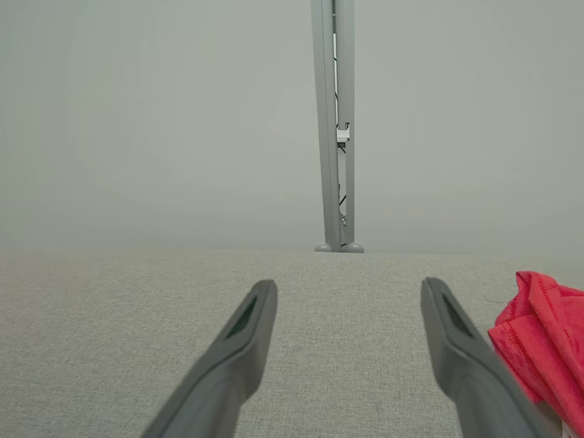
How far away does the point at <194, 65> sit from the point where this was shot? In meters, please. Answer in JSON.
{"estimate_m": 0.756}
How do the point at <83, 266> and the point at <317, 104> compare, which is closer to the camera? Answer in JSON.
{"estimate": "point at <83, 266>"}
Which one is deeper in the image, the point at <298, 407> or the point at <522, 224>? Answer in JSON.
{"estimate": "point at <522, 224>"}
From where this photo was taken, how far away is the point at <84, 27>? In meters, please. Answer in JSON.
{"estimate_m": 0.774}
Can you measure the point at <84, 27> to the point at <522, 224>? In meters, please. Answer in JSON.
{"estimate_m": 0.960}
Please tell me the depth of the point at <331, 242> as seen from the camera. In meters, please. Answer in JSON.
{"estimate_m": 0.822}
Tell me the distance between the point at <83, 266> and the point at <298, 407>. In meters, please. Answer in JSON.
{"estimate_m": 0.426}
